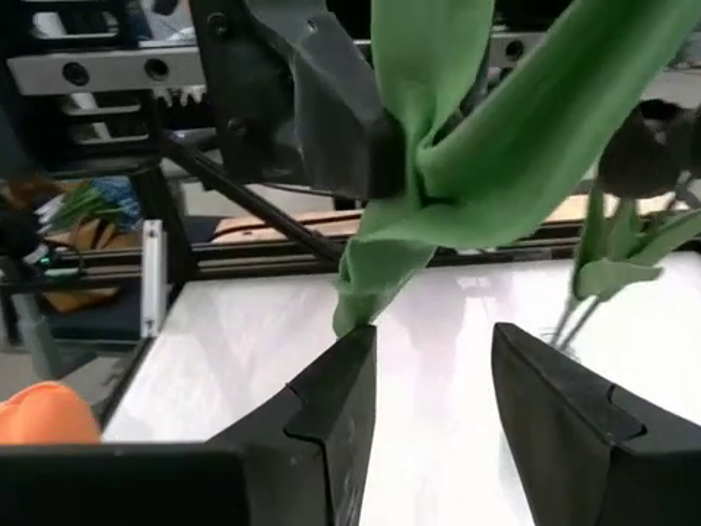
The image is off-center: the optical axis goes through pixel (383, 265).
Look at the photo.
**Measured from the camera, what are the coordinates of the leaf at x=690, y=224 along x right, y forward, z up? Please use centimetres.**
(17.2, 26.9, 2.4)

